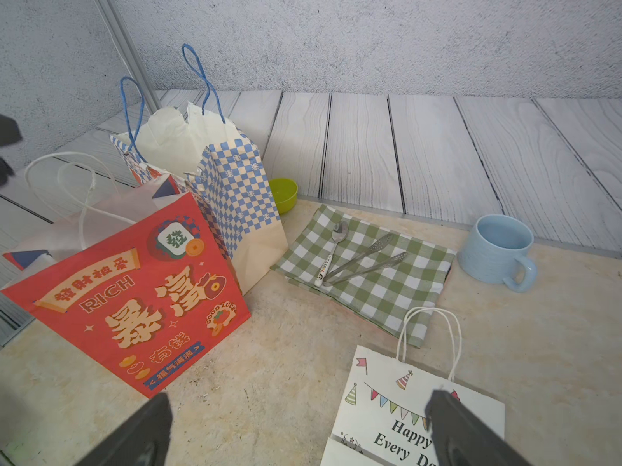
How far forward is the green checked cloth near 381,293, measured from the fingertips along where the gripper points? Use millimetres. Around 335 millimetres forward.
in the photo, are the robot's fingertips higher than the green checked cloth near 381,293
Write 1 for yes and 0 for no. 0.
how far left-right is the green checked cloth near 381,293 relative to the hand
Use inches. For the green checked cloth near 381,293: 5.6 inches to the right.
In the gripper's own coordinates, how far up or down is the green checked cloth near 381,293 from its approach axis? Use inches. For the arm to point straight at the green checked cloth near 381,293, its up/down shift in the gripper's own frame is 7.8 inches down.
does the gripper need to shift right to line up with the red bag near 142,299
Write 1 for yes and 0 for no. 0
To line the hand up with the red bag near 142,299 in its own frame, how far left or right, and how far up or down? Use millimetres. To center the red bag near 142,299 on the tool axis, the gripper moves 214 millimetres to the left and 122 millimetres down.
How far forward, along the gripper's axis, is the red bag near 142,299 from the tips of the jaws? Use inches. 8.4 inches in the pointing direction.
